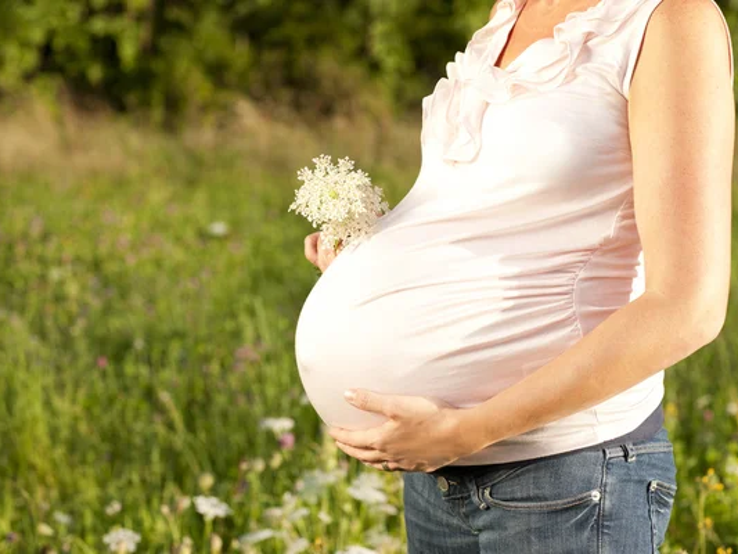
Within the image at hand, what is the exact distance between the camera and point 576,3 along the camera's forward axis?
1270 millimetres

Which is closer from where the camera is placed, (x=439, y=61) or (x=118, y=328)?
(x=118, y=328)

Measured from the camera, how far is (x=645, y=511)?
3.82 ft

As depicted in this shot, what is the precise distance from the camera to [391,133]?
33.2 ft

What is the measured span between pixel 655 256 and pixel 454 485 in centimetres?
43

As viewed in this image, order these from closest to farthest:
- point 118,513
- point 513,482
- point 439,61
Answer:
point 513,482, point 118,513, point 439,61

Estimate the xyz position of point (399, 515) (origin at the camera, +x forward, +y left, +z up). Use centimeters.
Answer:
(231, -7, -58)

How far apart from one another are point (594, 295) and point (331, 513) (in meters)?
1.41

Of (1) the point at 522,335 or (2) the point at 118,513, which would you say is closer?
(1) the point at 522,335

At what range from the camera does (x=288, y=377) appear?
3.27 metres

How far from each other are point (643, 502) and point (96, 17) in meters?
11.0

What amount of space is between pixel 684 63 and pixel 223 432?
2.20 metres

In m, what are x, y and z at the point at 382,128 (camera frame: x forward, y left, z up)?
(10.70, -0.16, 1.68)

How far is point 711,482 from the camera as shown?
2233mm

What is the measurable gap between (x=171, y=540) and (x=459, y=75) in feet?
5.06

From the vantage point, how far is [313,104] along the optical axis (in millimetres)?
11865

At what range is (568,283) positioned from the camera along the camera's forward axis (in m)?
1.16

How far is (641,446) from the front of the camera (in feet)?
3.91

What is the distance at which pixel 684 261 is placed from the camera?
1.00m

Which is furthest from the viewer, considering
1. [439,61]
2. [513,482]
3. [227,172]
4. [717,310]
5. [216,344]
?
[439,61]

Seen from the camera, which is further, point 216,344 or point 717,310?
point 216,344

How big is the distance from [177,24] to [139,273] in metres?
7.64

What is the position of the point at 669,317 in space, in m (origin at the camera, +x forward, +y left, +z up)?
(1.00, -0.32, -0.04)
